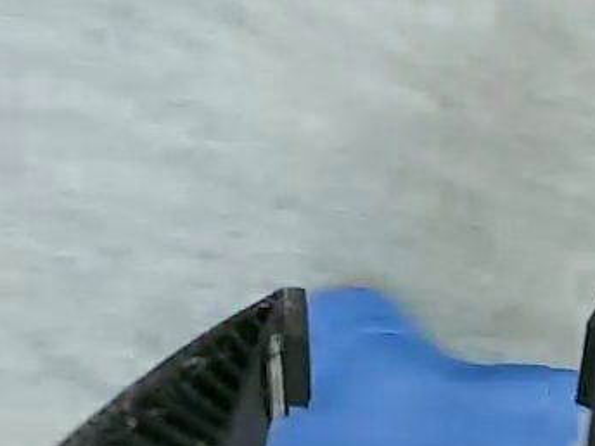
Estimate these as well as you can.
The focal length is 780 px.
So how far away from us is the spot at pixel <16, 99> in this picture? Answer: 22.7 cm
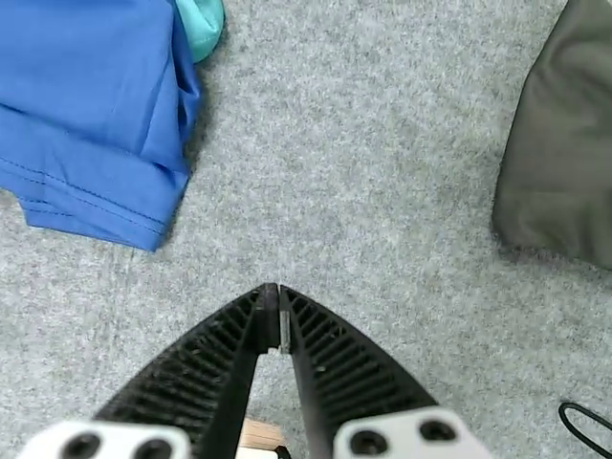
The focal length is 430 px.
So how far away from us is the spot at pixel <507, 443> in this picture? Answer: 28.2 cm
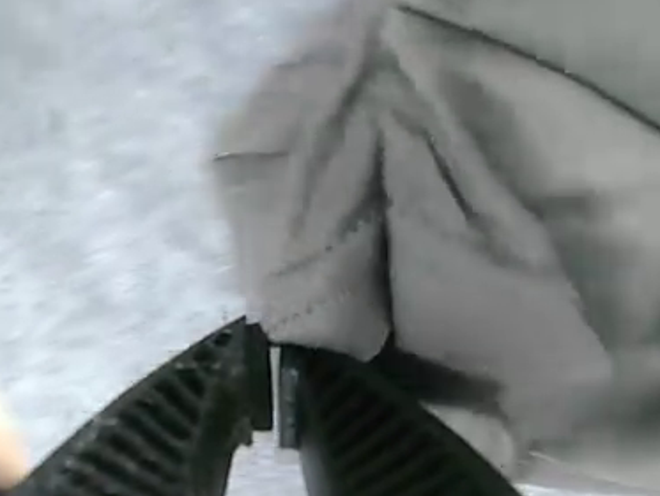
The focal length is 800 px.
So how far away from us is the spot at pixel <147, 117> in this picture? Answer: 15.2 cm
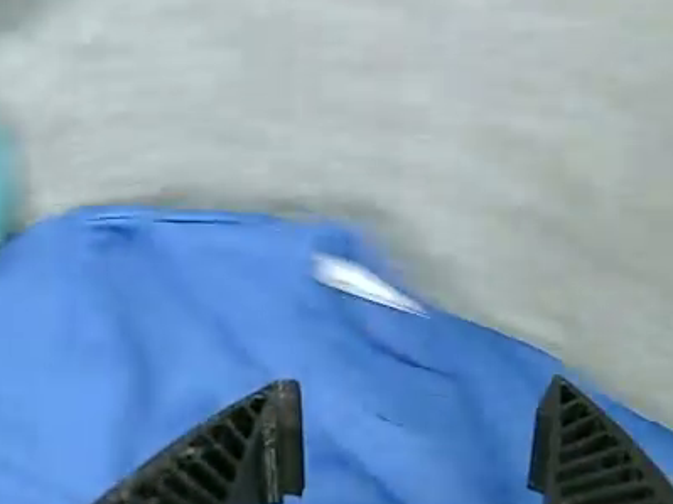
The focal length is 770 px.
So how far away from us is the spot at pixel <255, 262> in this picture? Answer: 23.6 cm
